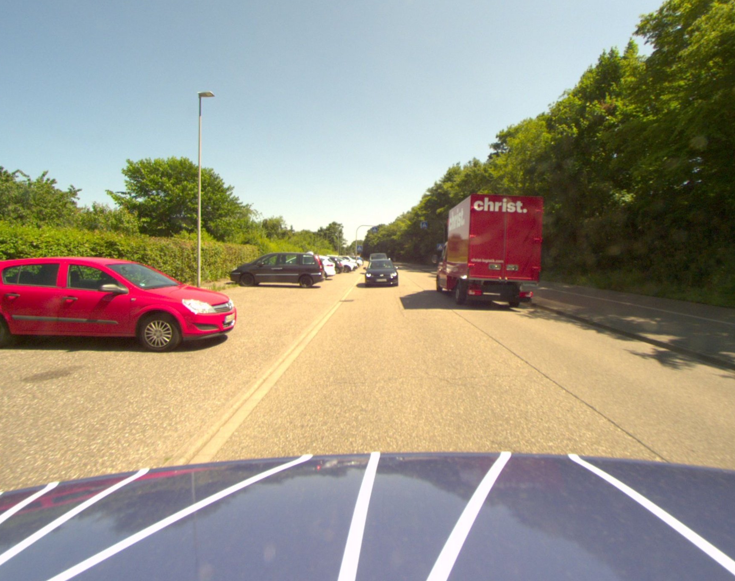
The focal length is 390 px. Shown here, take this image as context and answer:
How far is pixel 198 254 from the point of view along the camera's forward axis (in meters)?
18.1

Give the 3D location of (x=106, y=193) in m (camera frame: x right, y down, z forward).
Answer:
(-19.41, -7.31, 28.70)

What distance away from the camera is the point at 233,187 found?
34.0 metres

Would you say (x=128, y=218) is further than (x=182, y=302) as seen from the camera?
Yes

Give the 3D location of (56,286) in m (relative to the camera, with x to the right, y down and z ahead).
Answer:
(-4.86, -0.08, 6.15)

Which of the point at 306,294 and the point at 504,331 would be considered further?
the point at 306,294

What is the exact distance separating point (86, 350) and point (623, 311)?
1358 cm

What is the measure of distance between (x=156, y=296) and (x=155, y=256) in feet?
30.6

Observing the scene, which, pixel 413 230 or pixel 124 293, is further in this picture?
pixel 413 230

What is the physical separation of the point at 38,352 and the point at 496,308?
987 cm

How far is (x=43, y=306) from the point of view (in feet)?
19.8

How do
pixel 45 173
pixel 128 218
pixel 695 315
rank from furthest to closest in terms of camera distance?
pixel 45 173 → pixel 128 218 → pixel 695 315

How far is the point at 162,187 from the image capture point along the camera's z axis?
30217mm

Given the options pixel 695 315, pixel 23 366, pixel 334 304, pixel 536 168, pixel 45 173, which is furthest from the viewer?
pixel 536 168

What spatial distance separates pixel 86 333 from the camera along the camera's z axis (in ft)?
19.9

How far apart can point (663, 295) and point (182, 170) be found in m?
32.8

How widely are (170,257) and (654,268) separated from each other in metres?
19.3

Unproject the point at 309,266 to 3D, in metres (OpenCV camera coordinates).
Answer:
(-2.80, -1.20, 18.87)

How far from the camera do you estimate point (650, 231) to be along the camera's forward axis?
14.6m

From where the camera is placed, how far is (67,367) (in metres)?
5.91

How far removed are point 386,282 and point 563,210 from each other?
991 centimetres

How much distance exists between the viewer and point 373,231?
54731 mm

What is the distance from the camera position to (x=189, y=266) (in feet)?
57.3
